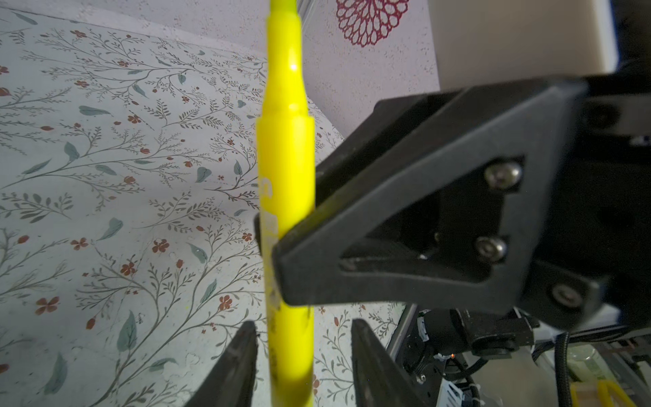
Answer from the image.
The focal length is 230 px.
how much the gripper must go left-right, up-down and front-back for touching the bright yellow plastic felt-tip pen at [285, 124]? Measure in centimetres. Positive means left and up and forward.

(0.4, 7.9, -0.7)

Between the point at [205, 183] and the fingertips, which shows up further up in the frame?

the point at [205, 183]

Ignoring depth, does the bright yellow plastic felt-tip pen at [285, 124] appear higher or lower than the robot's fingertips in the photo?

higher

